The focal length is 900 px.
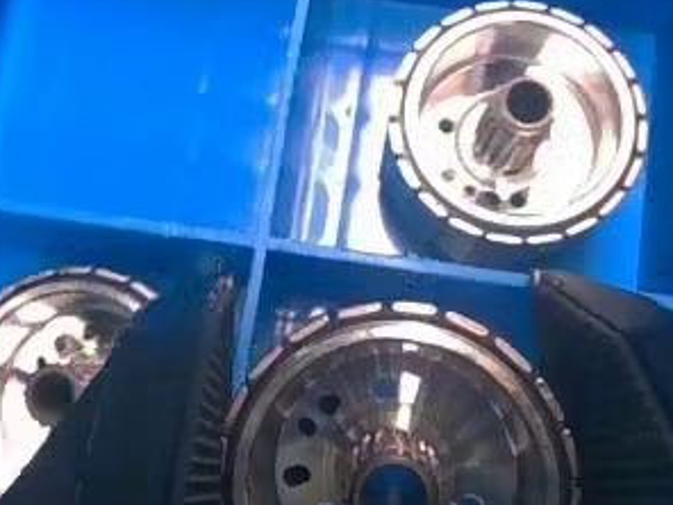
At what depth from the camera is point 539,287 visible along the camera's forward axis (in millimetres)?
102

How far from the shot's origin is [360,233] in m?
0.144

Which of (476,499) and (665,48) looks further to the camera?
(665,48)

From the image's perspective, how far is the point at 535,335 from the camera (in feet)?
0.341

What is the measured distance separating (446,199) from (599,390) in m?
0.045

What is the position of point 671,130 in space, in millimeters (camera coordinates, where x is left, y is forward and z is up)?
(-50, 137, 18)

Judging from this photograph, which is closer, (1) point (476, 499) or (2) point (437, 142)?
(1) point (476, 499)

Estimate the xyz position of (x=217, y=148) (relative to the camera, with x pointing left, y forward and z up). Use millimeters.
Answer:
(20, 147, 17)

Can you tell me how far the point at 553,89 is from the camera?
0.131 meters

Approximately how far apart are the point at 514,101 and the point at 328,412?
58 millimetres

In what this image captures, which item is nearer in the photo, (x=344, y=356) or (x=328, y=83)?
(x=344, y=356)

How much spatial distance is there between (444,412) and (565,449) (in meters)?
0.012

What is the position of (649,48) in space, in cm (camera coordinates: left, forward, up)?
(-5.0, 14.7, 3.3)

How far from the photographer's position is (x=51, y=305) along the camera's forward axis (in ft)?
0.369

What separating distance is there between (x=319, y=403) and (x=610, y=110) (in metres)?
0.064

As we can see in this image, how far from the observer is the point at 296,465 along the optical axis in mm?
94

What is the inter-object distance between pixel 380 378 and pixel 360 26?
2.94 inches

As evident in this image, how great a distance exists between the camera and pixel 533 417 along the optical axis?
9.1 cm

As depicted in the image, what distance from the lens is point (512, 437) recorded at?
0.299 feet

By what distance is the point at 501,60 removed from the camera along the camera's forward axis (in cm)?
13.2
